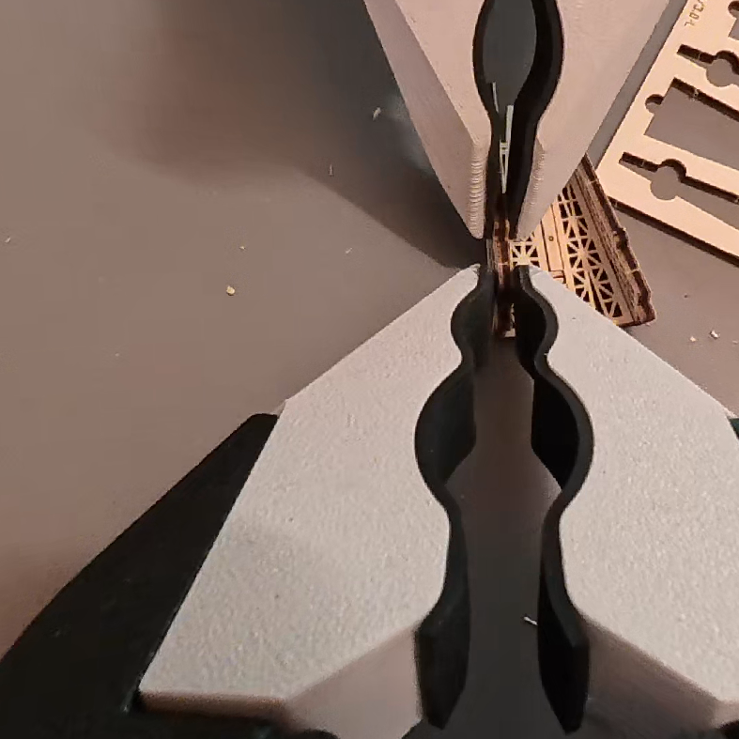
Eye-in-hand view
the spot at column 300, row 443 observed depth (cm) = 9
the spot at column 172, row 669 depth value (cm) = 7
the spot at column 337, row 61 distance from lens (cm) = 19
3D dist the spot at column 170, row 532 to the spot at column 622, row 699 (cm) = 5
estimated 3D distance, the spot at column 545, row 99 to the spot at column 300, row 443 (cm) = 8
